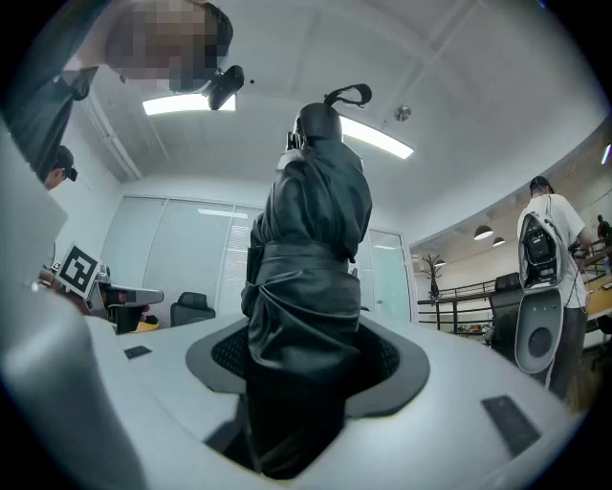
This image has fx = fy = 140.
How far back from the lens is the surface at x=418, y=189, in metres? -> 2.247 m or so.
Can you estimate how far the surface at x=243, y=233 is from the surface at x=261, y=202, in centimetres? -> ~49.4 cm
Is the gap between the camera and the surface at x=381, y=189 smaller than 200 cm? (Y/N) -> N
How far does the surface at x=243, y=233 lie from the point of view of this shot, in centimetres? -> 166.7 cm from the camera.
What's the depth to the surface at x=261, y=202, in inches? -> The surface at x=261, y=202 sits about 73.4 in away.
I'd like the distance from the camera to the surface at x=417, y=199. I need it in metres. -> I'd estimate 2.272 m.
